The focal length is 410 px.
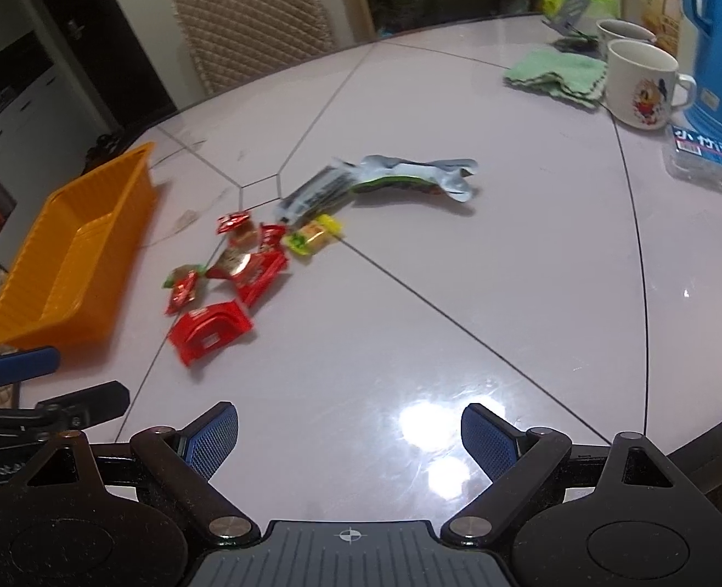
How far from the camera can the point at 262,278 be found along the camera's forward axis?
32.2 centimetres

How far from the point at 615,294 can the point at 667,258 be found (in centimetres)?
6.8

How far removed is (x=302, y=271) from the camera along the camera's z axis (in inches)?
13.47

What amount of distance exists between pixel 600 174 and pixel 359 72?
391 millimetres

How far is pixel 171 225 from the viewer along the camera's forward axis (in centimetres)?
43.6

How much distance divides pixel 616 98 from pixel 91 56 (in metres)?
3.358

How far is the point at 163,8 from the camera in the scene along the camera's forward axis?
1.056m

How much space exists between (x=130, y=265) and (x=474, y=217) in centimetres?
36.7

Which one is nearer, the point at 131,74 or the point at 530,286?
the point at 530,286

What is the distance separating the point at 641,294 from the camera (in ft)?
0.831

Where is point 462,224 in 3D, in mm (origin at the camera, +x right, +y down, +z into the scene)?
(84, -57, 331)

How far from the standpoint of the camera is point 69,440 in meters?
0.073

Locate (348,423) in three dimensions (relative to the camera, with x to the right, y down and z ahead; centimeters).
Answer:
(-0.8, 8.3, 25.6)

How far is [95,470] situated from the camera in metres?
0.064

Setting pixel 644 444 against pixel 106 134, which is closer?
pixel 644 444

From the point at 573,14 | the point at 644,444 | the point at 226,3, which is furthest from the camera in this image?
the point at 226,3

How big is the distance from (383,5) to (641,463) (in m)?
1.533

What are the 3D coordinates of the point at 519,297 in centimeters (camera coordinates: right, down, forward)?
(11.4, 0.2, 27.9)

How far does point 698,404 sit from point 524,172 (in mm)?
252

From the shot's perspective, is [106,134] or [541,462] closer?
[541,462]

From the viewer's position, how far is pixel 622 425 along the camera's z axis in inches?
8.17

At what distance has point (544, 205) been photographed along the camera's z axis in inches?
12.74

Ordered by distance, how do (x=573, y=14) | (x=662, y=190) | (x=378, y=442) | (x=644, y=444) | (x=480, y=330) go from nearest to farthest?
(x=644, y=444)
(x=378, y=442)
(x=480, y=330)
(x=662, y=190)
(x=573, y=14)
